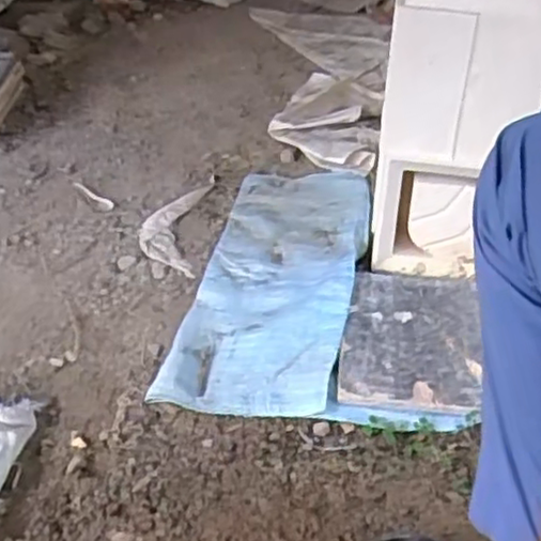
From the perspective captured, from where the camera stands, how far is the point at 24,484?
859 mm

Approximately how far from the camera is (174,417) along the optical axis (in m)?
0.93

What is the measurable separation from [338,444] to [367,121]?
0.93 metres

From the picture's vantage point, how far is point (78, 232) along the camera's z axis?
1231 millimetres

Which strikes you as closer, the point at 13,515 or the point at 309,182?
the point at 13,515

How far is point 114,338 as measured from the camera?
1044 mm

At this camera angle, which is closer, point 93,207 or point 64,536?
point 64,536

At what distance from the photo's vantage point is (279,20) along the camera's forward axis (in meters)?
2.30

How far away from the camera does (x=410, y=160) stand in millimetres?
1058

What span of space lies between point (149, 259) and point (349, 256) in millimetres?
308

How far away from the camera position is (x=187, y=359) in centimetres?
100.0

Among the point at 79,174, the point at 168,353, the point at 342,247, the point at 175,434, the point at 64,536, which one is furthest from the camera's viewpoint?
the point at 79,174

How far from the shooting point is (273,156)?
4.957ft

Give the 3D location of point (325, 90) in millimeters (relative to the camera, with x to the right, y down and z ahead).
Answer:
(133, -438, 1799)

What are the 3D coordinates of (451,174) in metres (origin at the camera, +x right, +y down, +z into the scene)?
(0.260, -0.137, 1.060)

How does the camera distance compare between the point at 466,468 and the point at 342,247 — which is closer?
the point at 466,468

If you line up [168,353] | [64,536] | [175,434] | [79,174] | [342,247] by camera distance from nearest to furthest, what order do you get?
[64,536] → [175,434] → [168,353] → [342,247] → [79,174]

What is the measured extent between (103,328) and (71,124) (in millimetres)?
665

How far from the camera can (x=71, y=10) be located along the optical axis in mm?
2014

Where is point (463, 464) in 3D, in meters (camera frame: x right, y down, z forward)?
(0.225, 0.226, 0.882)

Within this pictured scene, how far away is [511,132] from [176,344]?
55.9 centimetres

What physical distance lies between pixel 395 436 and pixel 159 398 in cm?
29.1

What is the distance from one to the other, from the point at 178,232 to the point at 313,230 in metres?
0.23
